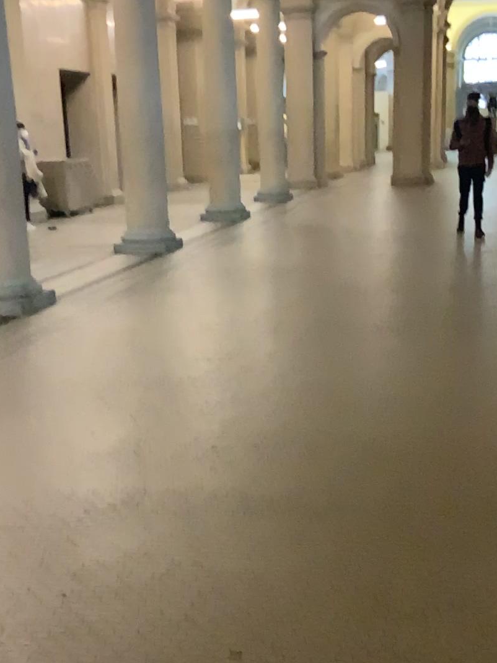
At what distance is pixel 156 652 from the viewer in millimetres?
2911

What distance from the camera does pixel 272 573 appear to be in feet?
11.2

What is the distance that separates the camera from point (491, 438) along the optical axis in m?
4.68

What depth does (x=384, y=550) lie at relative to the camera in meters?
3.56

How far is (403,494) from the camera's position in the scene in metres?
4.07

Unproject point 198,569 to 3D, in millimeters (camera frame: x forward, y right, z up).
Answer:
(3482, -177, -844)

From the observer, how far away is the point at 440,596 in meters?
3.19

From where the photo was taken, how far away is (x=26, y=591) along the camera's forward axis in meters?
3.34

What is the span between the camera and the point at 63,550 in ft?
12.0

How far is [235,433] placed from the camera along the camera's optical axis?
494 cm
